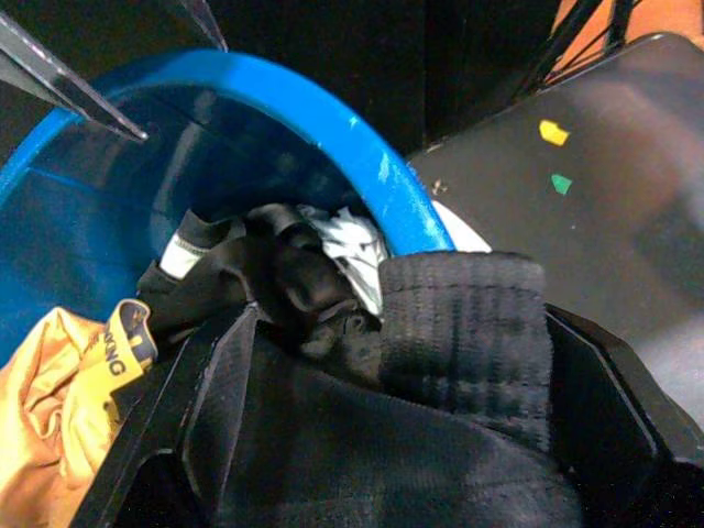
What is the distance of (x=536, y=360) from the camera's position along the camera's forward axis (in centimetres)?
8.6

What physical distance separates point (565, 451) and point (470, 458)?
2.4cm

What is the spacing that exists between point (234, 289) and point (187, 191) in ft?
0.248

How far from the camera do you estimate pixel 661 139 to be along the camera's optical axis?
0.396m

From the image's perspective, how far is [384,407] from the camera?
89 mm

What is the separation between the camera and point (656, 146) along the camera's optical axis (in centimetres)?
39.5

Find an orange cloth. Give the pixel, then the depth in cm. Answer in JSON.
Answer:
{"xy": [66, 386], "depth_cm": 25.4}

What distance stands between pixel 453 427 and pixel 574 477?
23 mm

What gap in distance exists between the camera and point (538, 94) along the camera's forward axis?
0.436 meters

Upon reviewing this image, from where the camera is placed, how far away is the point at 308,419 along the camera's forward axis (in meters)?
0.094

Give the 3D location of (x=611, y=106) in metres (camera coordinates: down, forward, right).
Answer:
(-0.139, 0.415, 0.241)

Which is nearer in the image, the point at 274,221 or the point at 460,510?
the point at 460,510

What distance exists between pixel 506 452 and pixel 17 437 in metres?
0.251

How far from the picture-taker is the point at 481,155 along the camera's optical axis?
42.7 centimetres

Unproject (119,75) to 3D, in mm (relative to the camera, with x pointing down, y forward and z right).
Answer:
(-76, 189, -99)

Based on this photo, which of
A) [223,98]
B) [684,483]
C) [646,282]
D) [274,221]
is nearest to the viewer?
[684,483]

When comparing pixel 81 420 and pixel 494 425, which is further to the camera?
pixel 81 420

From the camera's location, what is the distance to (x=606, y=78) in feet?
1.396
